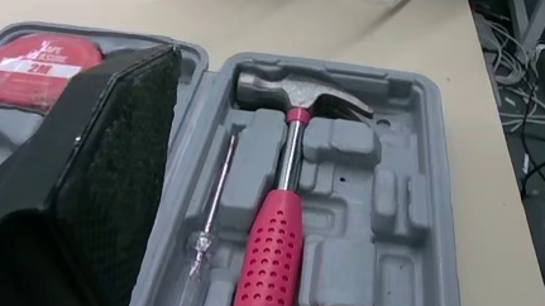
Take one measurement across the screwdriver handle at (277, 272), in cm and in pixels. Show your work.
True size ≈ 2.2 cm
Opposite edges: (243, 266), (298, 277)
Apparent size = √((298 - 243)² + (277 - 266)²) = 56 px
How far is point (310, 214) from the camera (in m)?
0.23
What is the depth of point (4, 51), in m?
0.27
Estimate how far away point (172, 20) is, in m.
0.35
